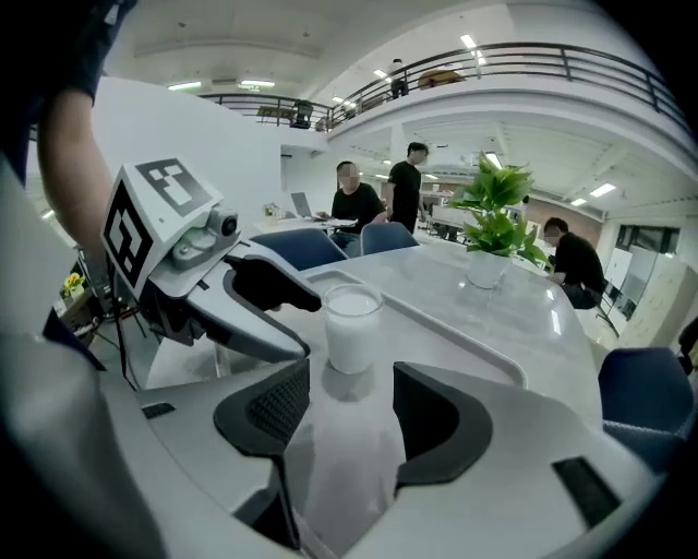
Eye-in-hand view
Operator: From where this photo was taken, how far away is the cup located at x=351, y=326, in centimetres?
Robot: Around 14.4 cm.
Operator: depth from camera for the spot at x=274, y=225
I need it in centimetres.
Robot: 120.5 cm.
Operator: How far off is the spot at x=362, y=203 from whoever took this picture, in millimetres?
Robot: It's about 1485 mm away.
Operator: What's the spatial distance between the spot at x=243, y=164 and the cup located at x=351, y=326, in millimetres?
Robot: approx 3067 mm
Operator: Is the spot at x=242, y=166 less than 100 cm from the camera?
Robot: No
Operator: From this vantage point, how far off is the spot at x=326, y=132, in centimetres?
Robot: 367.7 cm.
